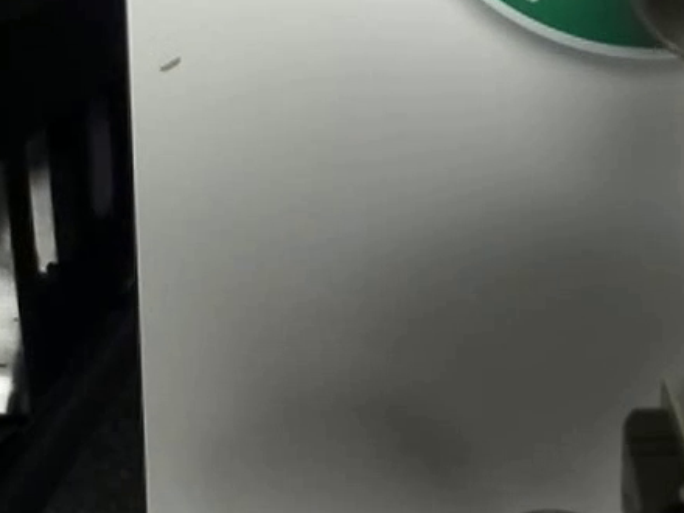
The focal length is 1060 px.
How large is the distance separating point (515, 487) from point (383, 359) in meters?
0.076

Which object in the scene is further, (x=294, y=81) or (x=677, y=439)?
(x=294, y=81)

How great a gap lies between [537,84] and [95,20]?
1.889 ft

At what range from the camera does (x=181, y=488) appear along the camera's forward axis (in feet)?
1.431

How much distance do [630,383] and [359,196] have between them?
0.405 feet

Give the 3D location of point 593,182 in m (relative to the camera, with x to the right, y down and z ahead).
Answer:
(0.088, -0.026, 0.365)

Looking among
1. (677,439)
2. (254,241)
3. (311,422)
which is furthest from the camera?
(311,422)

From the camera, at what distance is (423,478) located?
1.378ft

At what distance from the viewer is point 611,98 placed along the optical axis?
13.90 inches

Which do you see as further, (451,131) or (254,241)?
(254,241)

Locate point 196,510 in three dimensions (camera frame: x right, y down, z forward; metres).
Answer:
(-0.057, 0.102, 0.439)

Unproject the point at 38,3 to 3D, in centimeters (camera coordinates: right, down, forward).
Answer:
(-19.5, -16.6, 77.2)

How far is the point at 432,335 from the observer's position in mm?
396

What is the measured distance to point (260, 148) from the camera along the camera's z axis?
0.378 m

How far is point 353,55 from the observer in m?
0.361

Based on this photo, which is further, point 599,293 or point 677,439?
point 599,293

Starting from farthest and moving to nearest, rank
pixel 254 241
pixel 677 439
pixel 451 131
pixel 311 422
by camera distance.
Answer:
pixel 311 422
pixel 254 241
pixel 451 131
pixel 677 439

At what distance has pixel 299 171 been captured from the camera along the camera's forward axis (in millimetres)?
379

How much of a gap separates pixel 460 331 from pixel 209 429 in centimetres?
10.6

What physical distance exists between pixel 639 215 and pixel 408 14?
105 mm

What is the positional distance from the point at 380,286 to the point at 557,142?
8.4cm

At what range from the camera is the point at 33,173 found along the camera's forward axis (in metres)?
0.992

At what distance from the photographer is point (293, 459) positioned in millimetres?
424
